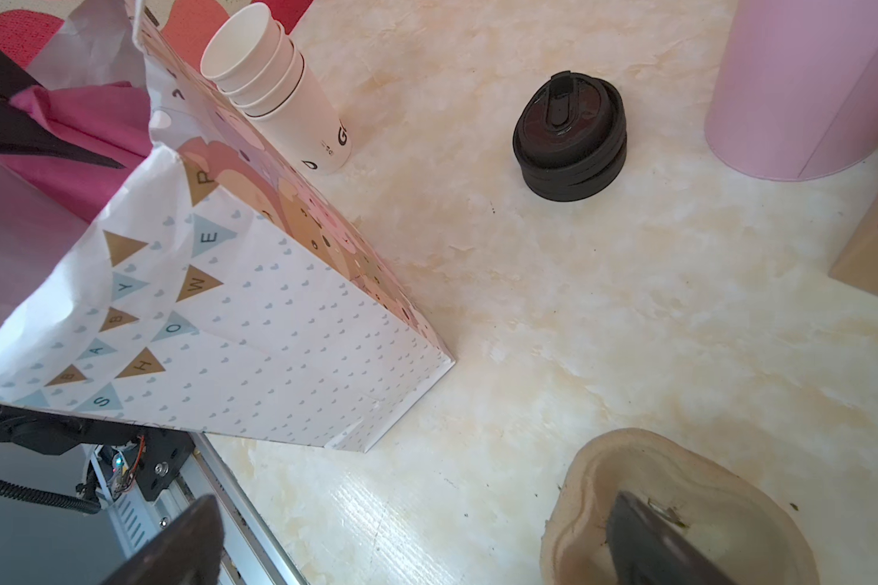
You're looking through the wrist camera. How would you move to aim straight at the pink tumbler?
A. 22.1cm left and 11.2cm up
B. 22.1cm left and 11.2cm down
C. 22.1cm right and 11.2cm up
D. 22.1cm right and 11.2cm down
C. 22.1cm right and 11.2cm up
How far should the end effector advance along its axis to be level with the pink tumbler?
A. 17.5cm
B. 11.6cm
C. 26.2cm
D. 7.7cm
A. 17.5cm
